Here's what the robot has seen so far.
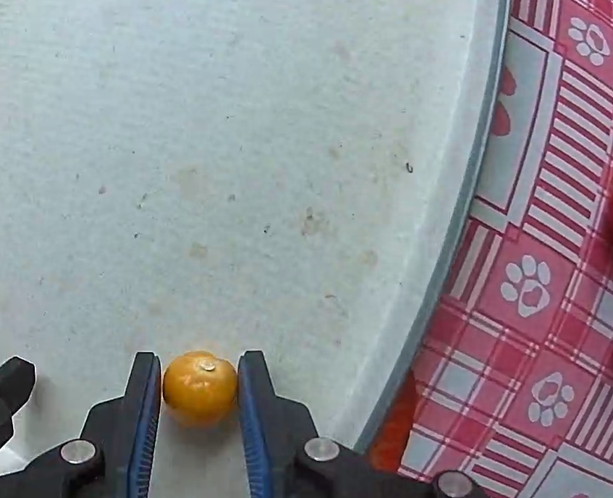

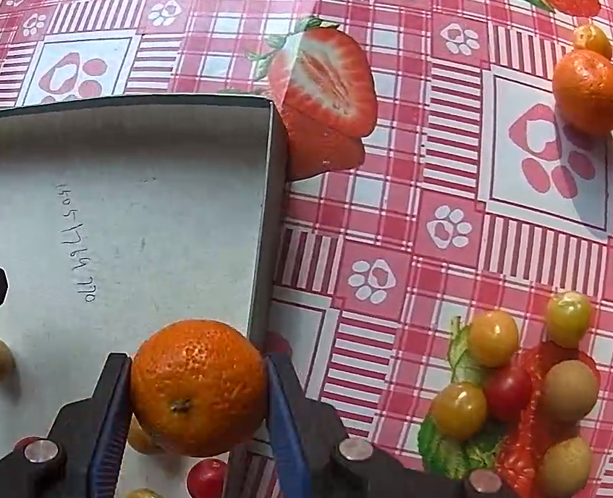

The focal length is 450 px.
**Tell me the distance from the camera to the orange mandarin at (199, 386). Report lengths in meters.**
Depth: 0.10 metres.

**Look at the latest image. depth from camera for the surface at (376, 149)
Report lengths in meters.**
I'd say 0.19 metres.

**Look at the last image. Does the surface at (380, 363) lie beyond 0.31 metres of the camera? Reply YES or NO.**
NO.

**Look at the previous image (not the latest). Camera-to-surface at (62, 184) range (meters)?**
The depth is 0.14 metres.

